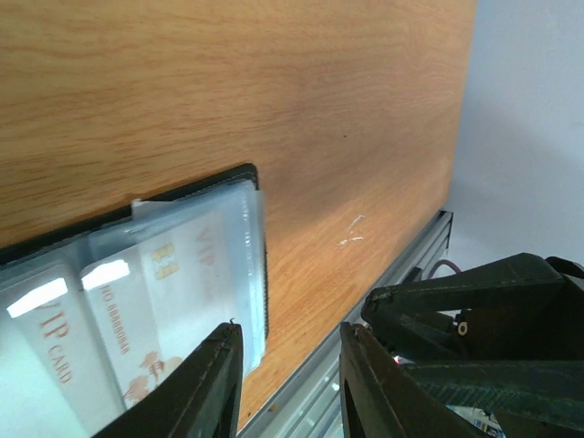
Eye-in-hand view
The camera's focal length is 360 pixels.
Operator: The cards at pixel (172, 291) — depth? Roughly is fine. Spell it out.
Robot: Five inches.
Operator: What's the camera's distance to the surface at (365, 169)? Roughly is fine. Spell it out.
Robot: Eleven inches.
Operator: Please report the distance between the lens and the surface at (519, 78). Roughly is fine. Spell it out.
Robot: Twenty inches.
